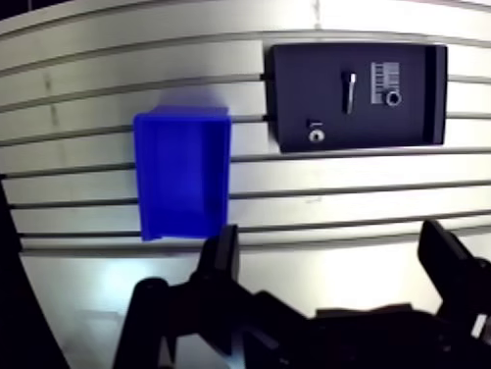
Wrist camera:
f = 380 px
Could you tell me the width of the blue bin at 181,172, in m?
about 0.103m
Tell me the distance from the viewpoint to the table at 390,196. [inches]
about 19.4in
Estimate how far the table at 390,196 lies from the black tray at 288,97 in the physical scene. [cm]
about 19.5cm
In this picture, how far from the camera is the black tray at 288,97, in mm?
about 431mm
